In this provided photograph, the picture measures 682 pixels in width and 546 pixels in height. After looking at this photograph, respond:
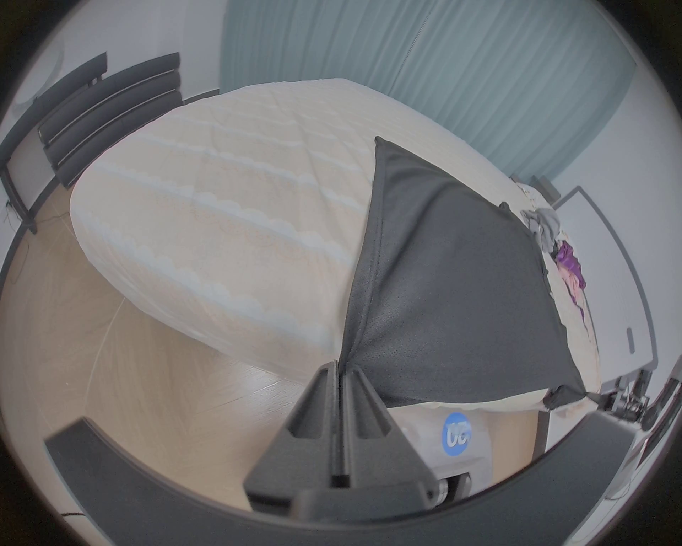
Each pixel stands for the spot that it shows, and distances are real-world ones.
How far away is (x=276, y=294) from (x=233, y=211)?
9.2 centimetres

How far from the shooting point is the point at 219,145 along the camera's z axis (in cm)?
19.1

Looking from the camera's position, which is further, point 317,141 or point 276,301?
point 317,141

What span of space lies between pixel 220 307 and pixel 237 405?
1.506ft

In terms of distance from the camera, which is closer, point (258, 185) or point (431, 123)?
point (258, 185)

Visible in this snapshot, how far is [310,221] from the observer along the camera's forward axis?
17.5 cm

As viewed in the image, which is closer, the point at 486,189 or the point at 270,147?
the point at 270,147

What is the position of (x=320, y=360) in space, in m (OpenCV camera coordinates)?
(-0.016, 0.070, 0.139)

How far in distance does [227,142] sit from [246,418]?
60.8 centimetres

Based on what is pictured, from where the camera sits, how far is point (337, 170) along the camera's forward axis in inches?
9.13

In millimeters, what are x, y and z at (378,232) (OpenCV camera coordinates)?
(36, -39, 171)

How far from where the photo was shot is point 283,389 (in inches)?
17.77

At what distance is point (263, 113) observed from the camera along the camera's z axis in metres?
0.269

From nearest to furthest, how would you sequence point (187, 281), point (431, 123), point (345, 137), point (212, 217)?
point (187, 281) < point (212, 217) < point (345, 137) < point (431, 123)

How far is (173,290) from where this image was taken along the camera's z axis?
124 mm

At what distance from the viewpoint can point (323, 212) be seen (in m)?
0.185

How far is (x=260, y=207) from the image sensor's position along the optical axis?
0.165m

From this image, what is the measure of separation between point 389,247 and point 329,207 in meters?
0.078

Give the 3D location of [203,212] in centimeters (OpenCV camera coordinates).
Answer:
(-12.9, -5.8, 14.4)

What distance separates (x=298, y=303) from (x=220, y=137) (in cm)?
27.2

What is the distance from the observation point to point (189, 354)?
0.404 meters

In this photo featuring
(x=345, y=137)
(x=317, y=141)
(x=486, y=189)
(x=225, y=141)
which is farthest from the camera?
(x=486, y=189)

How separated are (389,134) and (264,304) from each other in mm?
479
